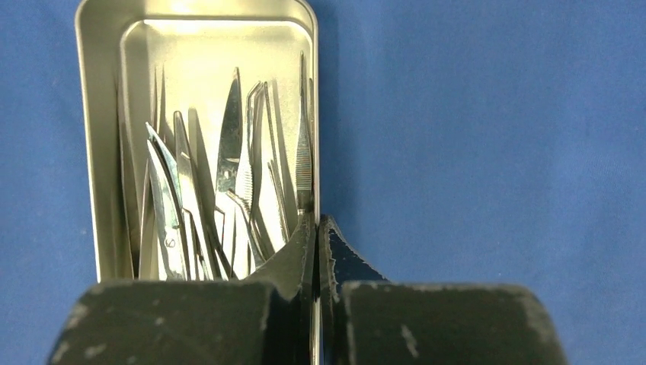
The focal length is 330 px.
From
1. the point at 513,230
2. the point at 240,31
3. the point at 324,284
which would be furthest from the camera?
the point at 513,230

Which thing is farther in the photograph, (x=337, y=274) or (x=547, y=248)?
(x=547, y=248)

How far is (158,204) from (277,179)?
56 mm

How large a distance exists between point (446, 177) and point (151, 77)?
14.6 centimetres

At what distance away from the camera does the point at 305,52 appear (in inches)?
5.89

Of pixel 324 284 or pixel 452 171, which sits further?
pixel 452 171

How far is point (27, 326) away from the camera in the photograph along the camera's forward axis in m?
0.15

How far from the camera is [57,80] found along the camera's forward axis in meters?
0.14

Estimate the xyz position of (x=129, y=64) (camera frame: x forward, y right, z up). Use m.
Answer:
(0.147, -0.086, 0.054)

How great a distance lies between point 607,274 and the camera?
0.18 metres

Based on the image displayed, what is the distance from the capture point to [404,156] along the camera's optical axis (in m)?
0.16

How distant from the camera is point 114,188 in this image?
0.490 feet

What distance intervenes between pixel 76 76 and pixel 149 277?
0.316ft

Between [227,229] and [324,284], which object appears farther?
[227,229]

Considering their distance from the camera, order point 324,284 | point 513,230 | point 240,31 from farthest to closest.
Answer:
point 513,230 → point 240,31 → point 324,284

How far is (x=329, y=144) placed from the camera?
15.6 cm

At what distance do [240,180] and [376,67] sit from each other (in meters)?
0.08

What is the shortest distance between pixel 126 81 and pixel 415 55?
133 mm

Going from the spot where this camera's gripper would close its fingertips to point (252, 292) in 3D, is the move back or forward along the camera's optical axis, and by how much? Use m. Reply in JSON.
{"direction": "back", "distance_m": 0.116}

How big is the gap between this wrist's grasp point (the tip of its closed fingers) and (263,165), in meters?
0.04

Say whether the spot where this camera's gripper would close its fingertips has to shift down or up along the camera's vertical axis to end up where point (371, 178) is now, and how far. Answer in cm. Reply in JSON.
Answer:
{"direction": "up", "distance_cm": 1.9}

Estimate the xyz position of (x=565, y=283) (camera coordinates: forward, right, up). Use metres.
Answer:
(0.176, 0.131, -0.054)

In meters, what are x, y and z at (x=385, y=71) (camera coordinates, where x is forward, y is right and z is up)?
(0.154, 0.030, 0.053)

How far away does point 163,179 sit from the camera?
0.494 feet

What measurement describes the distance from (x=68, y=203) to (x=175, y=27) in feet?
0.31

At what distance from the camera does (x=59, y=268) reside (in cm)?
15.2

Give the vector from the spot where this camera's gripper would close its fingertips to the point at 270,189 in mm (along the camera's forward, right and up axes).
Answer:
(5, -22, 14)
